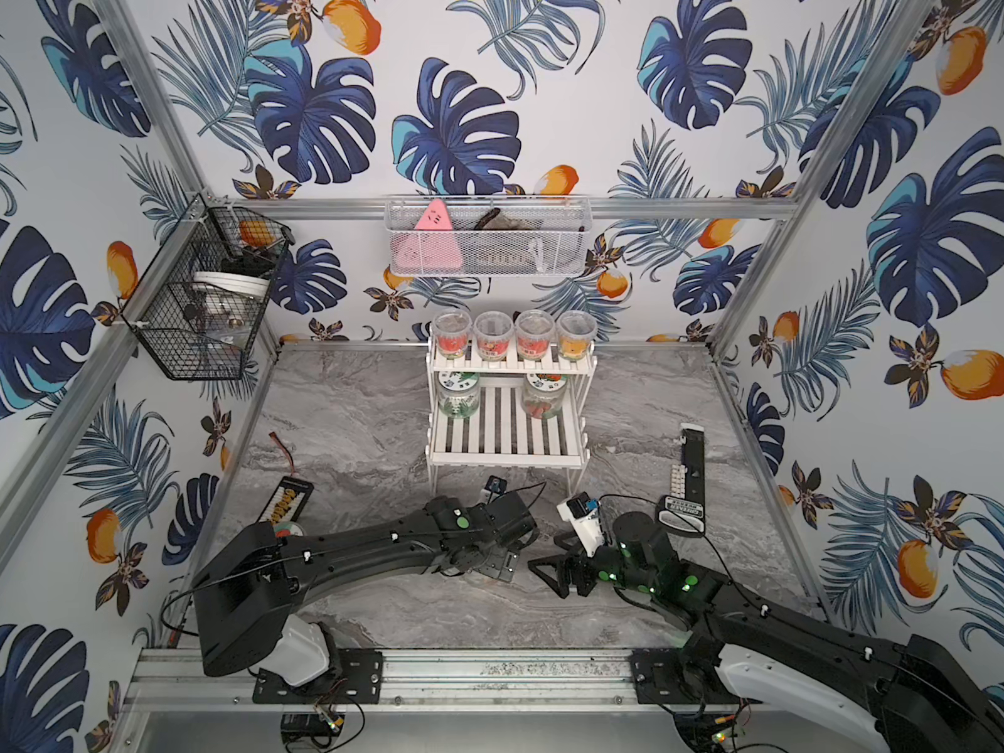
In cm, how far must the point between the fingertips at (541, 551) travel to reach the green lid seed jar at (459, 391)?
32.0
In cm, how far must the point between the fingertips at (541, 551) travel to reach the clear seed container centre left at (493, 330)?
39.0
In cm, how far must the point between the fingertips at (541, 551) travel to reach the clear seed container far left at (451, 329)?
41.3
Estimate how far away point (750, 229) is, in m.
1.024
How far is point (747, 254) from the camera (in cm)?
107.3
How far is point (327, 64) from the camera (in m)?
0.775
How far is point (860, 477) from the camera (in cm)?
81.5
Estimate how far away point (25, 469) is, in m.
0.555
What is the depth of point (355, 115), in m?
0.836
